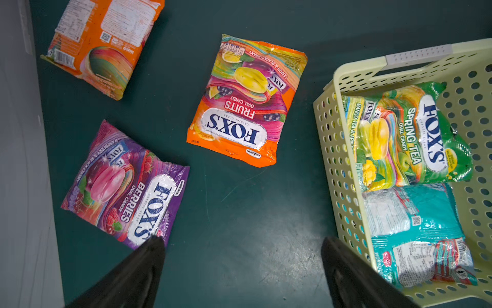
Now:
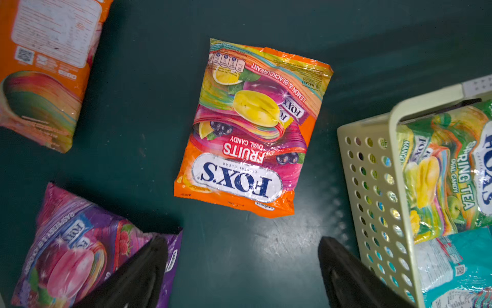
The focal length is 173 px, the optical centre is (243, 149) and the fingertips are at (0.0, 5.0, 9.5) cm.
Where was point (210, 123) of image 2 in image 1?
[217, 87]
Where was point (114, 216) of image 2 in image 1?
[143, 147]
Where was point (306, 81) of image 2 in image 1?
[288, 63]
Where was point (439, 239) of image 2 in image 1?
[399, 195]
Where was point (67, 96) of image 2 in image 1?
[125, 63]
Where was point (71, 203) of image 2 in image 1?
[116, 133]
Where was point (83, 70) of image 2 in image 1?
[138, 49]
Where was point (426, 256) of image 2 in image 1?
[386, 207]
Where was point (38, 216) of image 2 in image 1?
[93, 141]
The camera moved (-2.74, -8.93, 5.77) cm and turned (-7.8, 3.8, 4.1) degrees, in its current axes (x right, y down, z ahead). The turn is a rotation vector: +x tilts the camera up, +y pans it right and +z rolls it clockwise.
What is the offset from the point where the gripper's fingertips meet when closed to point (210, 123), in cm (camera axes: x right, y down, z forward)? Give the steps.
In image 1: (217, 87)
Lens distortion: small, but non-square pixels can throw off triangulation
Depth ≈ 18.0 cm
Right of the camera ≈ -3.4 cm
Down from the camera ≈ -2.5 cm
Offset = (right, down, depth) - fingertips = (-3.4, -2.5, 18.0) - (0.0, 5.0, 9.5) = (-3.4, -7.5, 8.5) cm
Would closing now pinch that exact spot? no
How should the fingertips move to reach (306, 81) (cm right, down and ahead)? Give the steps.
In image 1: (288, 63)
Lens distortion: small, but non-square pixels can throw off triangulation
Depth ≈ 18.6 cm
Right of the camera ≈ 6.8 cm
Down from the camera ≈ -6.8 cm
Offset = (right, down, depth) - fingertips = (6.8, -6.8, 18.6) - (0.0, 5.0, 9.5) = (6.8, -11.8, 9.1) cm
Would closing now pinch that exact spot? no
